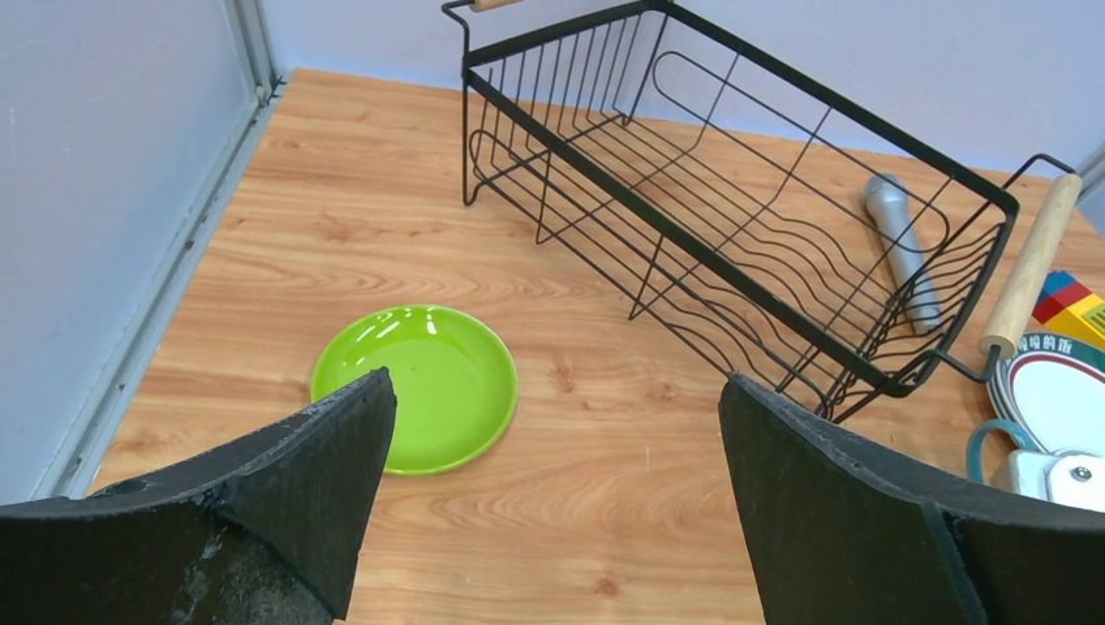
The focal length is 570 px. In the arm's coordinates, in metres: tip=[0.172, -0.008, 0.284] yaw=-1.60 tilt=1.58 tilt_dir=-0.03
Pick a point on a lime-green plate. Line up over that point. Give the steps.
Lime-green plate: at (443, 354)
Where the gripper would land: (489, 615)
Gap right in the image ~ -0.055 m
Gap up in the image ~ 0.190 m
Image right, in the arm's axes = (cos(yaw), sin(yaw)) = (cos(-1.60), sin(-1.60)) = (-0.029, -1.000)
Image up, in the arm's axes = (-sin(yaw), cos(yaw)) = (1.000, -0.029)
Move = gap right * image right + gap up * image up = -0.055 * (-0.029, -1.000) + 0.190 * (1.000, -0.029) = (0.192, 0.049) m
Goal = tip + move = (0.172, -0.008) + (0.192, 0.049) = (0.364, 0.041) m
Length of the move = sqrt(0.192**2 + 0.049**2) = 0.198 m
Lined up to begin with (within 0.02 m)? 0.198 >= 0.02, so no
